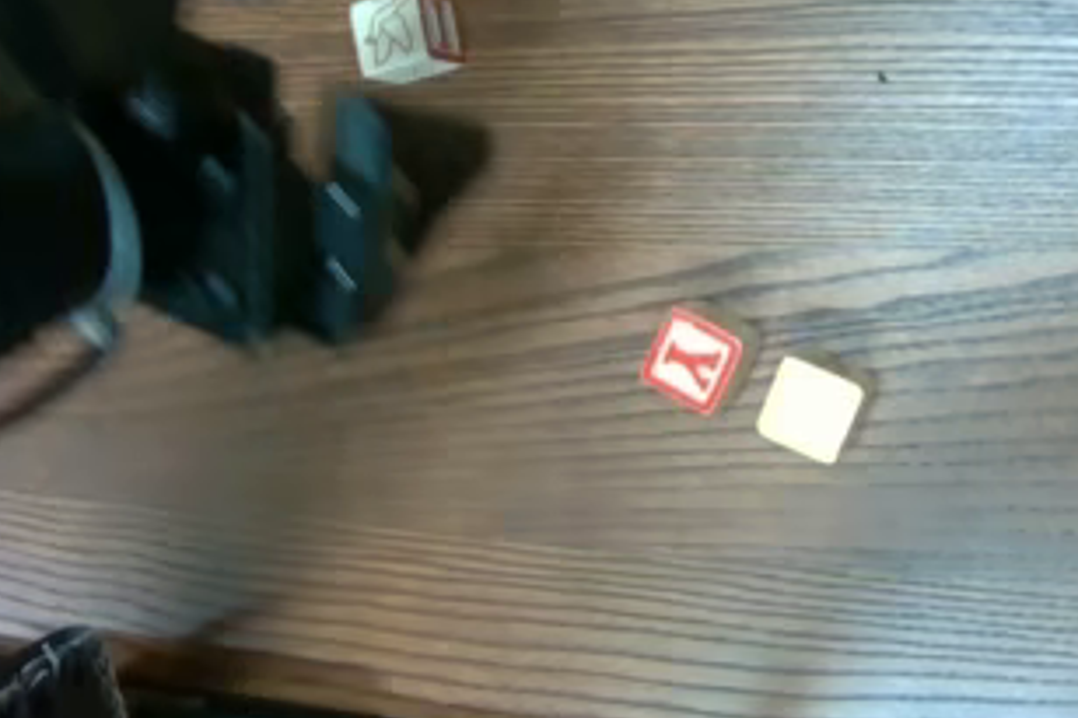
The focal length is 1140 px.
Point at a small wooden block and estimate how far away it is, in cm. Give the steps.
Pixel: (817, 401)
Edge pixels: (770, 390), (854, 424)
Size in pixels = √((854 - 770)² + (424 - 390)²) = 91 px
Physical size ≈ 3.1 cm
Depth = focal length · physical size / size in pixels = 1140 · 3.1 / 91 = 38.8 cm
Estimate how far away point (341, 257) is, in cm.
30.2
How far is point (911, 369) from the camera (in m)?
0.41
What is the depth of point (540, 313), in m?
0.46
